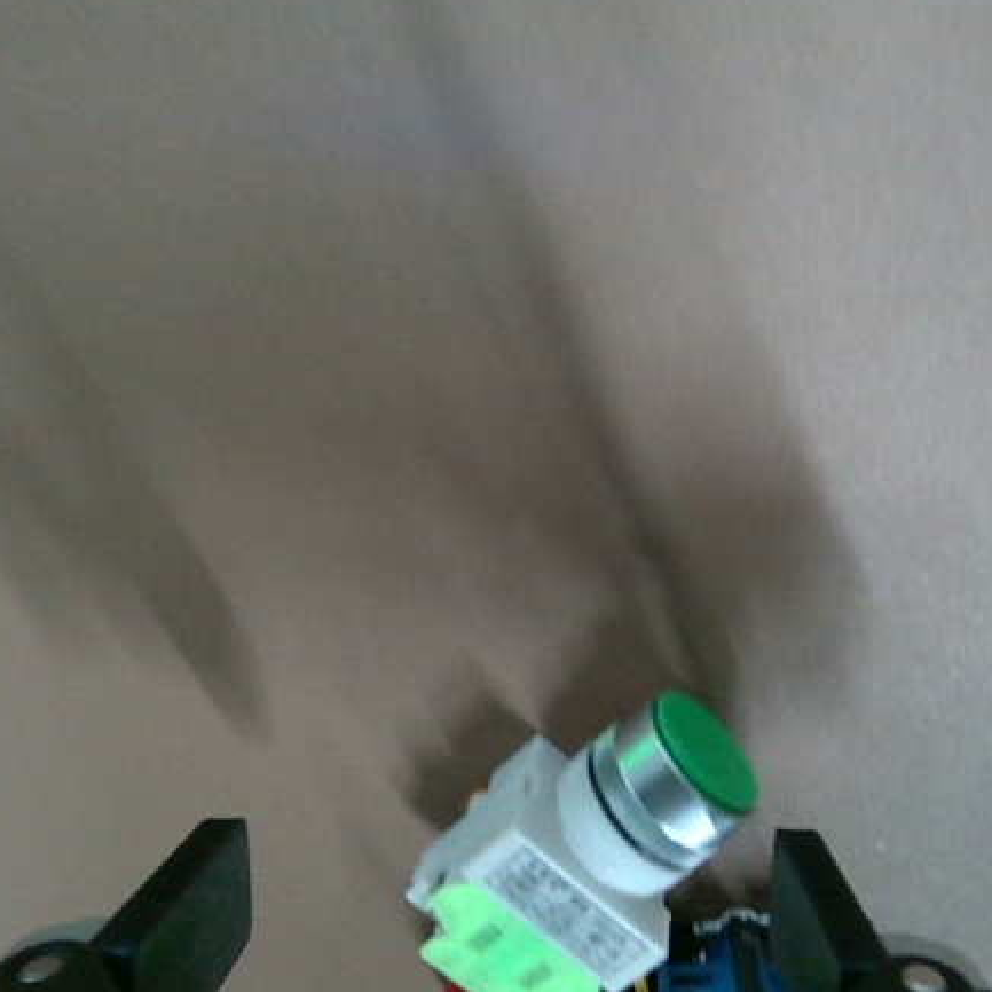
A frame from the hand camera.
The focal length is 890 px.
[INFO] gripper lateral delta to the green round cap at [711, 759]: 3.4 cm right.
